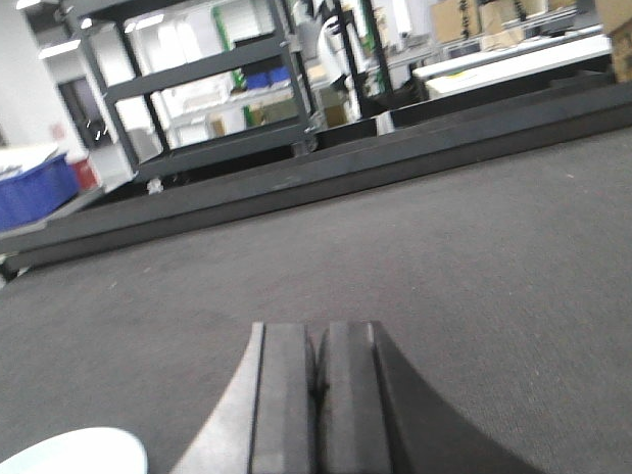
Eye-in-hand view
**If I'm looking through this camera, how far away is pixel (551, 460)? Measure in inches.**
roughly 13.0 in

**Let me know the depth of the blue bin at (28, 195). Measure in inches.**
roughly 66.2 in

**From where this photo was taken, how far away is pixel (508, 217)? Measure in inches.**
roughly 26.9 in

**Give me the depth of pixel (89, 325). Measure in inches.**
roughly 29.7 in

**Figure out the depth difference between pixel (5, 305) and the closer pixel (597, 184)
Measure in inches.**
roughly 9.7 in

